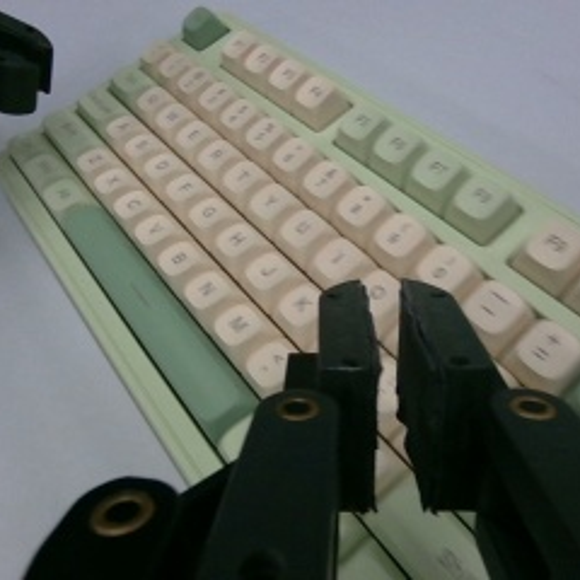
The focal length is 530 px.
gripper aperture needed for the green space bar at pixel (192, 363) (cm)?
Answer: 1.8 cm
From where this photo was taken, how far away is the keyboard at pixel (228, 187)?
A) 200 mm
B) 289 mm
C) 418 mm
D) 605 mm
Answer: A
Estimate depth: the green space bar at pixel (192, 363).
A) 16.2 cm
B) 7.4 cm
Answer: A
